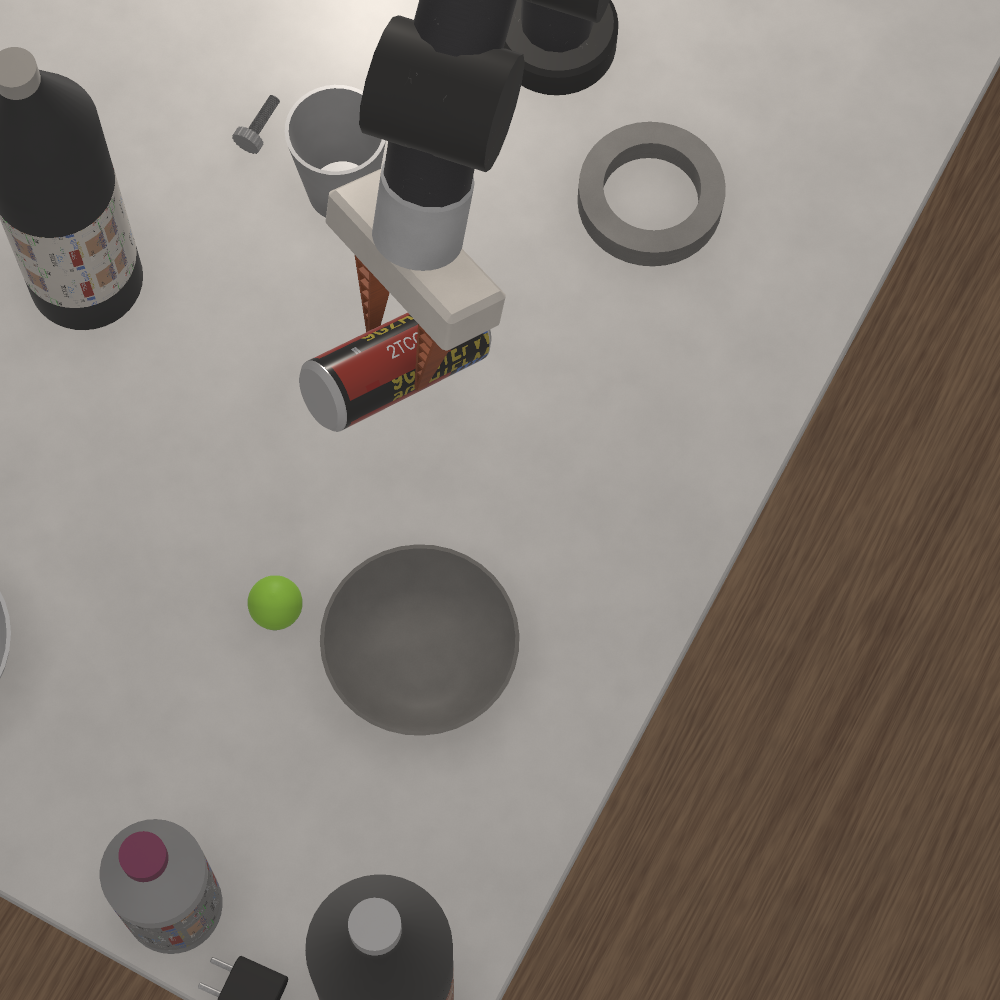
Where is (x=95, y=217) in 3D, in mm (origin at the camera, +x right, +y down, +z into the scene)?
(-284, -199, 1633)

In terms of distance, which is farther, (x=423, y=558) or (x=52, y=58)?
(x=52, y=58)

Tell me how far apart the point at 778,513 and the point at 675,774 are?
1.002 feet

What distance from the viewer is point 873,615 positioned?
2.415 m

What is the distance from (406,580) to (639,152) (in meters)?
0.398

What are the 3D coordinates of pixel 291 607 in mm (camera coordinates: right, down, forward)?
(-150, 77, 1667)

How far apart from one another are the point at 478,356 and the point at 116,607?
0.327 metres

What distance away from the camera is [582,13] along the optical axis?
5.731 feet

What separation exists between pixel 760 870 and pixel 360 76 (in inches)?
36.39

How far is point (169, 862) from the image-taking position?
148.4cm

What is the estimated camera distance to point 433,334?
151.0cm

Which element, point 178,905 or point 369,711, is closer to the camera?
point 178,905

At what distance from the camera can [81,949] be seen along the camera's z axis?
7.487ft

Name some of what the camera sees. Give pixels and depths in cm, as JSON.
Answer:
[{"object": "can", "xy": [374, 373], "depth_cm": 158.1}, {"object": "cup", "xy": [330, 142], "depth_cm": 180.2}]

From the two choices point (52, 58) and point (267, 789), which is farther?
point (52, 58)

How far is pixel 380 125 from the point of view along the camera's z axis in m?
1.407

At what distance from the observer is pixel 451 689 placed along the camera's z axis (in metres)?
1.677

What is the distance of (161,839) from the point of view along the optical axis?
149.3cm
